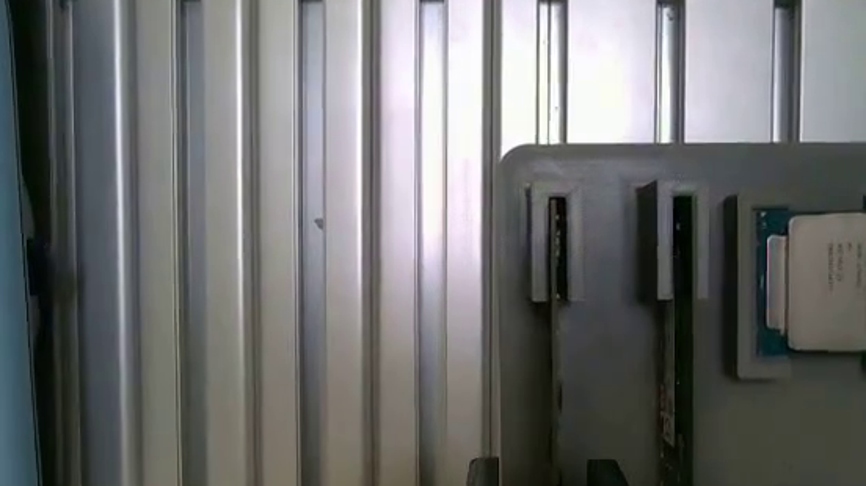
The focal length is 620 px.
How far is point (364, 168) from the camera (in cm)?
20.9
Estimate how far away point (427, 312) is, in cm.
21.2
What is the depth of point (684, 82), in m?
0.208
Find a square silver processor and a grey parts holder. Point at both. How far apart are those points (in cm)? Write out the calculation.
Square silver processor: pixel (849, 259), depth ≈ 18.9 cm
Grey parts holder: pixel (855, 455), depth ≈ 20.4 cm
Offset in the image plane ≈ 6.6 cm
Depth offset = 20.4 - 18.9 = 1.5 cm
Straight-line distance = √(offset in the image plane² + depth offset²) = √(6.6² + 1.5²) = 6.8 cm
